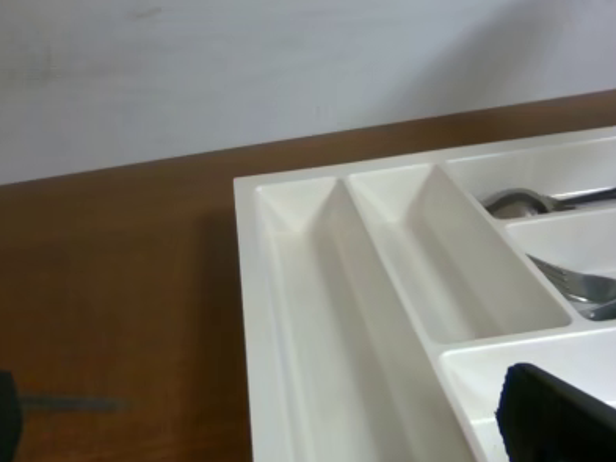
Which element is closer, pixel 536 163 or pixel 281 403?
pixel 281 403

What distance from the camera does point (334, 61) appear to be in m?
0.581

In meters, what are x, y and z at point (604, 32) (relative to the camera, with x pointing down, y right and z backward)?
(-0.237, 0.350, -0.625)

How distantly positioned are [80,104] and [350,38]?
0.313 meters

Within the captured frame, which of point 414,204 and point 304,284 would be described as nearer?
point 304,284

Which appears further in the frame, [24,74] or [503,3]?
[503,3]

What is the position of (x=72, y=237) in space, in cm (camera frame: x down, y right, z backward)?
(0.6, -22.1, -46.1)

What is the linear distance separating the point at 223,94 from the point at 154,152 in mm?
108

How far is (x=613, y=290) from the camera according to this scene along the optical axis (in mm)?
356

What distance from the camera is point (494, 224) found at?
355 mm

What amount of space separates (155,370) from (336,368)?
0.114 m

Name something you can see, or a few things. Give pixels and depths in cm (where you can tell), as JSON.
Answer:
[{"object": "spoons", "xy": [576, 196]}, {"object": "container", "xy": [301, 292], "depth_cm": 37.8}]

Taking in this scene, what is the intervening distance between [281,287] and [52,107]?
359mm

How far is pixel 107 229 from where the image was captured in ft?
1.533

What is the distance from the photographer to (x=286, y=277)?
393 millimetres

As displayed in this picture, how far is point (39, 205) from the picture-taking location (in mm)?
516

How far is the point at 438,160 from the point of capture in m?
0.440

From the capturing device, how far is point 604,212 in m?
0.364
